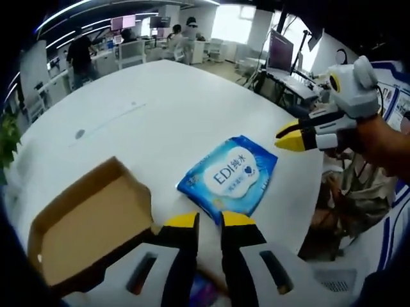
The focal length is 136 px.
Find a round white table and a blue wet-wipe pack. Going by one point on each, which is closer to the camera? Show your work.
Round white table: pixel (160, 108), depth ~ 38.0 cm
Blue wet-wipe pack: pixel (229, 175), depth ~ 22.1 cm
Depths: 22.1 < 38.0
Closer to the camera: blue wet-wipe pack
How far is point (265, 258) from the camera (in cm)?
5.4
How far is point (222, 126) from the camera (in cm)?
36.4
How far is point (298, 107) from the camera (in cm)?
109.6
